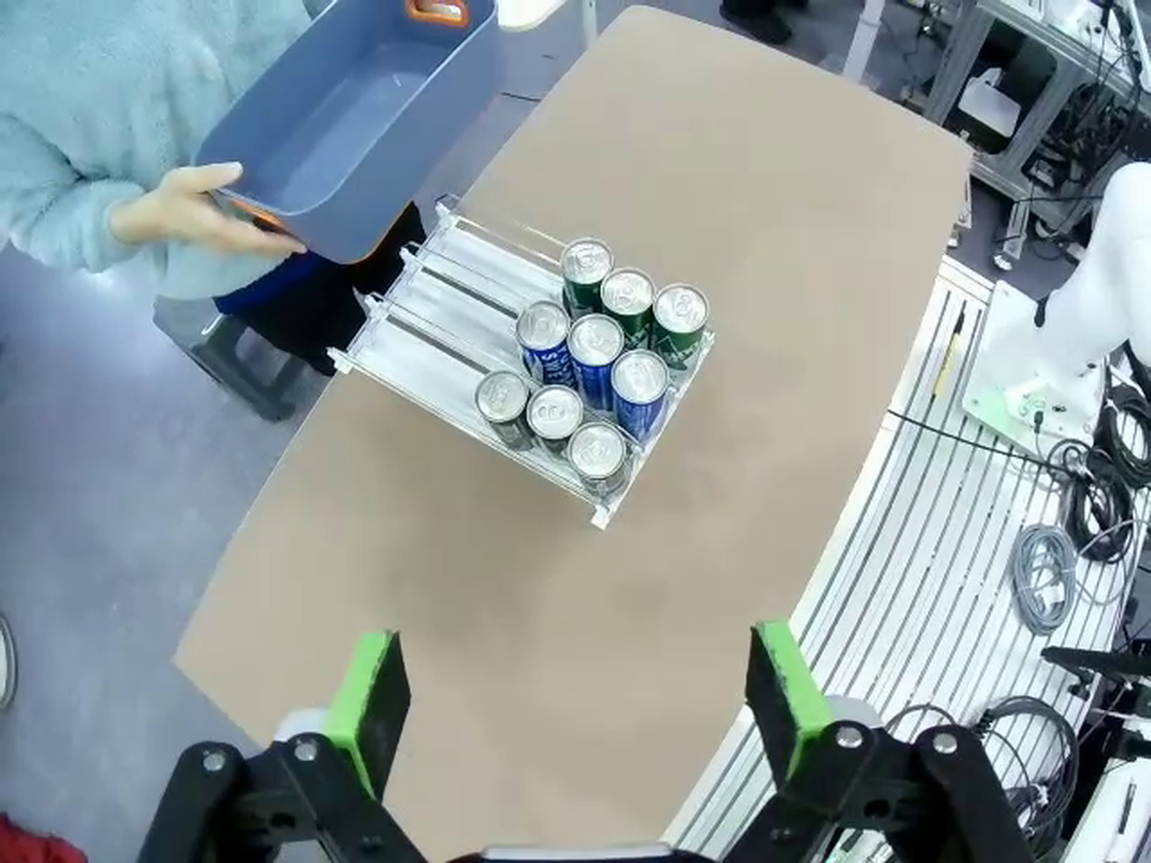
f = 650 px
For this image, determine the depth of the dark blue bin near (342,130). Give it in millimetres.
575
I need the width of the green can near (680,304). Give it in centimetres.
4.5
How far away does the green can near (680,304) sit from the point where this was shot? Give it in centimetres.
58.7
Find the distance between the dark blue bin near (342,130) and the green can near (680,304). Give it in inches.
15.1
